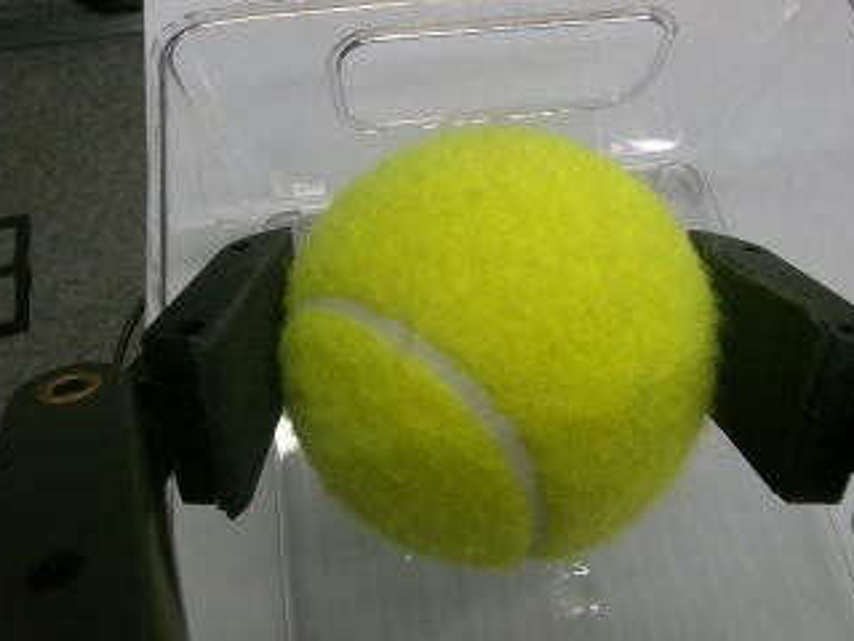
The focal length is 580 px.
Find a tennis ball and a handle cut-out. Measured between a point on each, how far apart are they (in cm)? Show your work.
Tennis ball: at (500, 343), depth ≈ 7.4 cm
Handle cut-out: at (500, 68), depth ≈ 21.4 cm
Offset in the image plane ≈ 9.7 cm
Depth offset = 21.4 - 7.4 = 14.0 cm
Distance = √(offset in the image plane² + depth offset²) = √(9.7² + 14.0²) = 17.0 cm
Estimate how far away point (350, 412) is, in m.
0.08
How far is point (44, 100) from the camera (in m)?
1.02
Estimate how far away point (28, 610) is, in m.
0.05
